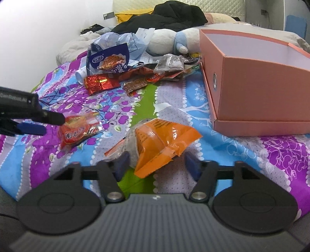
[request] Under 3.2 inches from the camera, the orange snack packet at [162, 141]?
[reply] no
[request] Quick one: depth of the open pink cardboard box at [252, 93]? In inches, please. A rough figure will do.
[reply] Around 6 inches.
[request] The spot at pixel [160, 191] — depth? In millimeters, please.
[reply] About 152 millimeters from the camera.
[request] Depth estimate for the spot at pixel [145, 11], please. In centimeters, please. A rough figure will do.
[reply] I'd say 142 centimeters.
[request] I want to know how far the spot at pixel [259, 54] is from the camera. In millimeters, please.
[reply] It's roughly 342 millimeters from the lens.
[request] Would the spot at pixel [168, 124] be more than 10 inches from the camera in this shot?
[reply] no
